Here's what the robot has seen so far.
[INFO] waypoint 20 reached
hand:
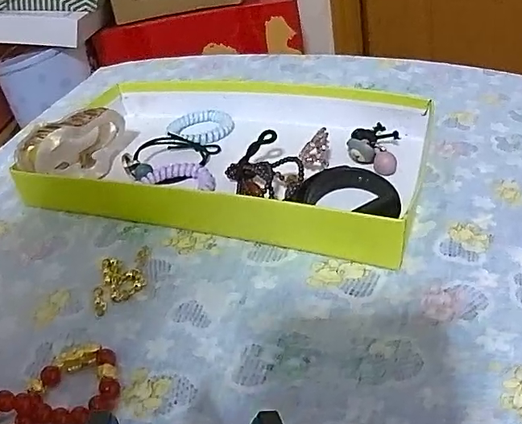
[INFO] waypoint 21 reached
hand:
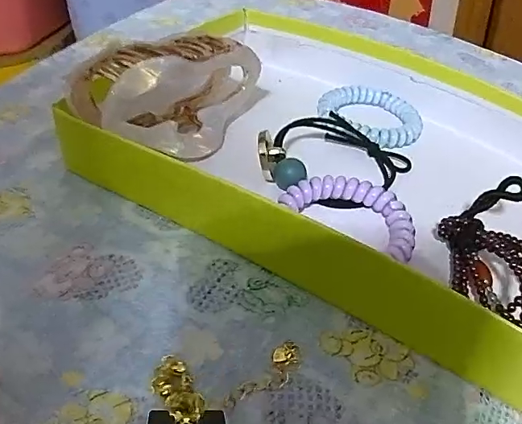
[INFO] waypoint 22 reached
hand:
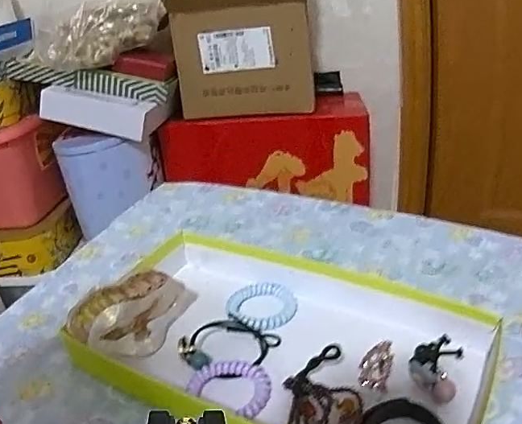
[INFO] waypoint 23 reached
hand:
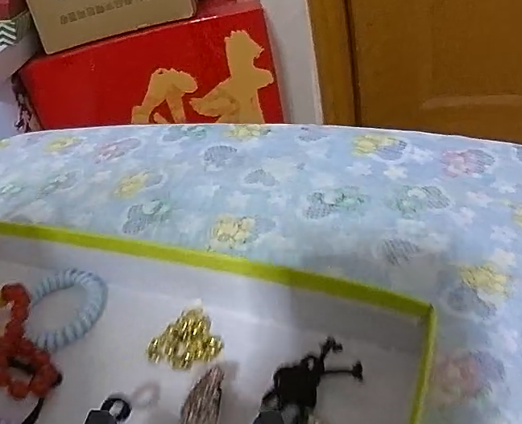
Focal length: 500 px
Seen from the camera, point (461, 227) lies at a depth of 25 cm.
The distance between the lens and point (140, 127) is 39 cm.
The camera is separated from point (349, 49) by 90 cm.
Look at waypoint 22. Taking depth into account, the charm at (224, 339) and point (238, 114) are 63 cm apart.
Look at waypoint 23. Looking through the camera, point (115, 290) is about 25 cm away.
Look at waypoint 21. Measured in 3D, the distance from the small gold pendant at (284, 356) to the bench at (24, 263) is 10 cm.
